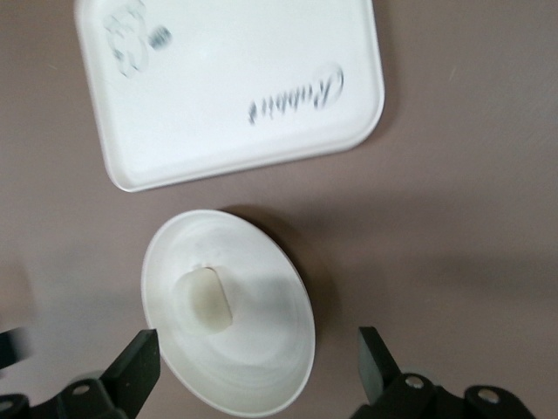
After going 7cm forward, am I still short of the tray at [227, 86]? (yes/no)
yes

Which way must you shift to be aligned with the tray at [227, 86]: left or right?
For the tray at [227, 86], it's left.

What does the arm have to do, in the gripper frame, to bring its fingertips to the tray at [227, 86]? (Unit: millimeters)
Move the gripper 35mm to the left, 152mm up and 150mm forward.

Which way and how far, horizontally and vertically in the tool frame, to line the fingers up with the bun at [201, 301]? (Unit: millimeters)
The sideways and vertical offset from the gripper's axis to the bun at [201, 301] is 60mm to the left and 39mm down.

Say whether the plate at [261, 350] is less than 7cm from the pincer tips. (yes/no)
no

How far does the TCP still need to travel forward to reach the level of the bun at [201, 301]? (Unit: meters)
Approximately 0.140m.

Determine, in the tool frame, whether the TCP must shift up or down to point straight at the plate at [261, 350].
Go down.

